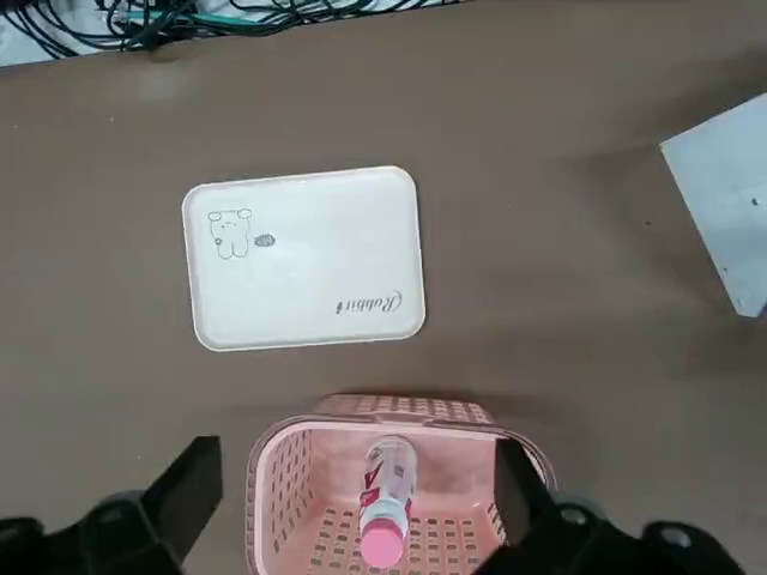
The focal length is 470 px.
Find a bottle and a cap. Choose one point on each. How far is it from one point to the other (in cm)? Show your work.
Bottle: at (390, 470), depth ≈ 51.0 cm
Cap: at (381, 544), depth ≈ 41.9 cm
Gap in the image plane ≈ 3.4 cm
Depth gap = 51.0 - 41.9 = 9.1 cm
Straight-line distance = √(gap in the image plane² + depth gap²) = √(3.4² + 9.1²) = 9.7 cm
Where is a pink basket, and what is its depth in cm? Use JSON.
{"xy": [307, 461], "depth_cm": 60.0}
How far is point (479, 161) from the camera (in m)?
0.590
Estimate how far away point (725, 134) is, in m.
0.463
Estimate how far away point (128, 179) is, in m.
0.624
